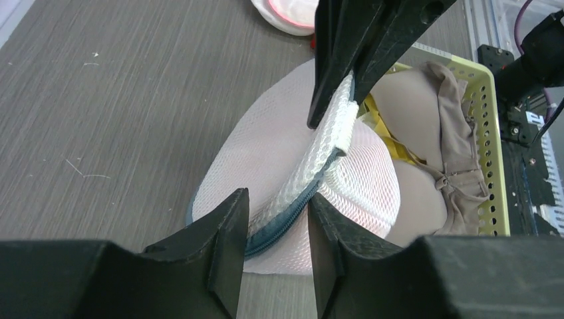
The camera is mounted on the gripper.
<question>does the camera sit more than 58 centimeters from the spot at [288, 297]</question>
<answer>No.</answer>
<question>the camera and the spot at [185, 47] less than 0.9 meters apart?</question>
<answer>Yes.</answer>
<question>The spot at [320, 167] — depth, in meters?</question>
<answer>~0.13 meters.</answer>
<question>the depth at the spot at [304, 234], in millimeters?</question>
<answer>~144 millimeters.</answer>
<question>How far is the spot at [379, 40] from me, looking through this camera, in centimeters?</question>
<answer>~13 centimeters.</answer>
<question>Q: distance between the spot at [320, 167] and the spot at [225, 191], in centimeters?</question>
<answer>~9 centimeters.</answer>
